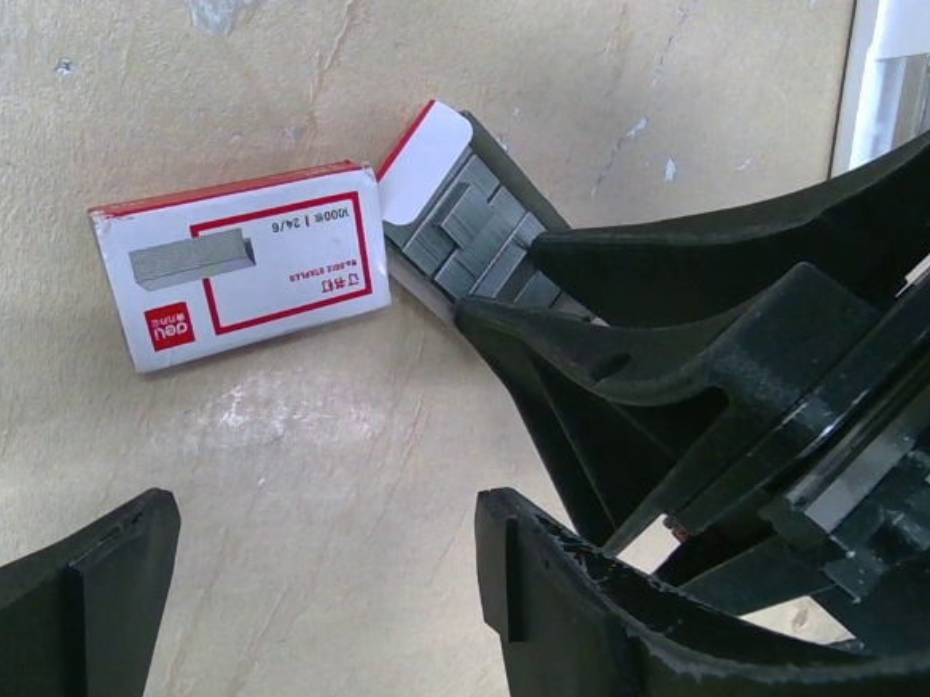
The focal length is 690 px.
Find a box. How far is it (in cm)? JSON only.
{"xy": [244, 261], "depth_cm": 16.5}
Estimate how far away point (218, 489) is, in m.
0.197
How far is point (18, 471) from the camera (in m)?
0.172
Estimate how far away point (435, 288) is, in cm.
20.0
